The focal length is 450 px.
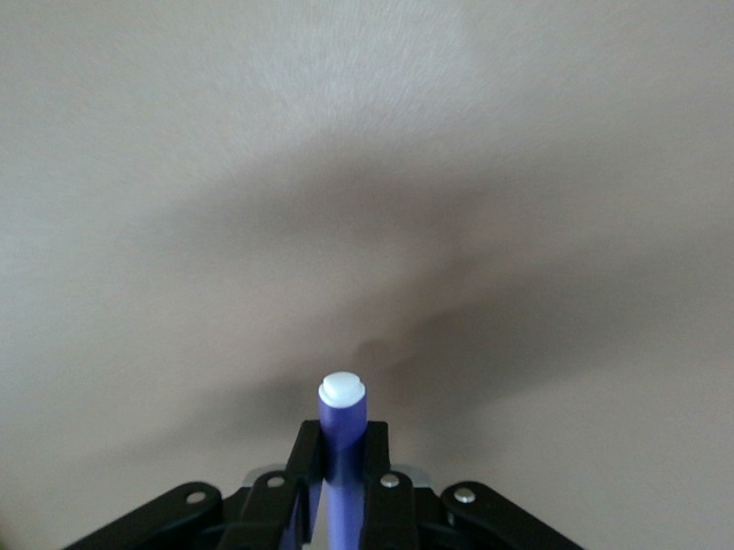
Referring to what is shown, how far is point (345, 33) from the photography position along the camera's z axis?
0.137 meters

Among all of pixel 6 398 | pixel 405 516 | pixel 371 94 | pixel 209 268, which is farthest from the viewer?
pixel 6 398

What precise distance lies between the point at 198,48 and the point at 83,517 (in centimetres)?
21.1

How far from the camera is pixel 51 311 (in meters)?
0.171

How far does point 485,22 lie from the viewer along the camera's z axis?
0.444 ft

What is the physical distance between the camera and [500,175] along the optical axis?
0.150 meters

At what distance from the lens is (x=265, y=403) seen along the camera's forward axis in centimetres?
18.3

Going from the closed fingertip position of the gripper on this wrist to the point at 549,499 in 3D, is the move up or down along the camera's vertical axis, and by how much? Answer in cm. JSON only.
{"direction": "down", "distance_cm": 3.5}

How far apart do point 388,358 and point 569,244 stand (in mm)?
79

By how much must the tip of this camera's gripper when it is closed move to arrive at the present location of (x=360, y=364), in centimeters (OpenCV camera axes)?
(0.6, -2.9, 1.1)

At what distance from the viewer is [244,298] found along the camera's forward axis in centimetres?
16.7

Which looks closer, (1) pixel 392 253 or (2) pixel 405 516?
(2) pixel 405 516

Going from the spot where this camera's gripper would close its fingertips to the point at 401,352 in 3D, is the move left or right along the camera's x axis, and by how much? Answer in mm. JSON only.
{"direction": "right", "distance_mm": 23}

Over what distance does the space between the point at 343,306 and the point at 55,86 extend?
12.1 cm

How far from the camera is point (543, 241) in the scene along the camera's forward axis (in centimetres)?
15.7

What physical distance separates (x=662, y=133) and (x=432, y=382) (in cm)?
11.8

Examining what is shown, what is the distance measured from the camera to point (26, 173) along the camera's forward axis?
15.4 centimetres

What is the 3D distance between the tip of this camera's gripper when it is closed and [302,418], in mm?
28

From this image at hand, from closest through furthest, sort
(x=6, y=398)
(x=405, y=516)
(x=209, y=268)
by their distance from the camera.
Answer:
1. (x=405, y=516)
2. (x=209, y=268)
3. (x=6, y=398)

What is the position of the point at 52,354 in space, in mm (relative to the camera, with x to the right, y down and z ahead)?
(-128, 30, 178)

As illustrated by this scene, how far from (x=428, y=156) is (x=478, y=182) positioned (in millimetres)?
20

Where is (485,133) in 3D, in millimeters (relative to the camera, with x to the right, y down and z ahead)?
(38, -48, 146)

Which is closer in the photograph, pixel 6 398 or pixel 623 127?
pixel 623 127

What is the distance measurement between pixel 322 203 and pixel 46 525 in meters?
0.204

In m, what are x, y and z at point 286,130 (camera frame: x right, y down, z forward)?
(-0.028, -0.050, 0.147)

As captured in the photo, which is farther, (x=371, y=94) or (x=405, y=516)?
(x=371, y=94)

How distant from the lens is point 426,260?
16.1 centimetres
